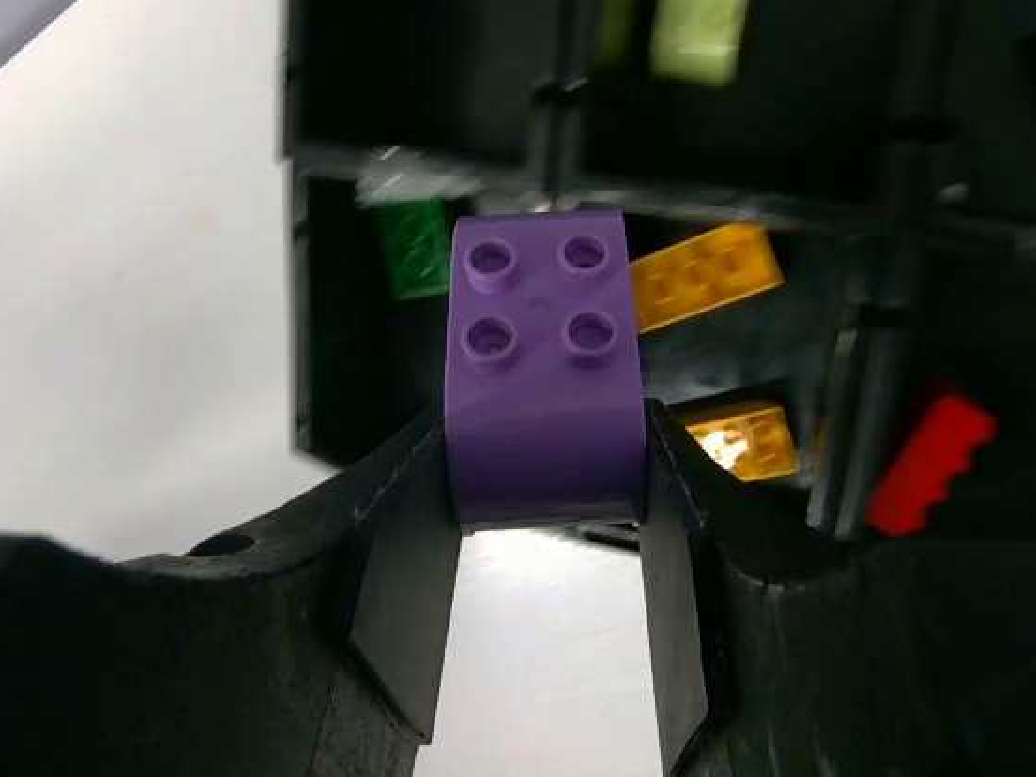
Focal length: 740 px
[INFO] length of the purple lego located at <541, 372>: 56 mm
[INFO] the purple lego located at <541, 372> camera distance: 117 mm
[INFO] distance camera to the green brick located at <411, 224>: 355 mm
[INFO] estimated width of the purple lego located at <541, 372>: 32 mm
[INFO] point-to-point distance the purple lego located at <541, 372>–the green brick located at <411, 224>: 255 mm
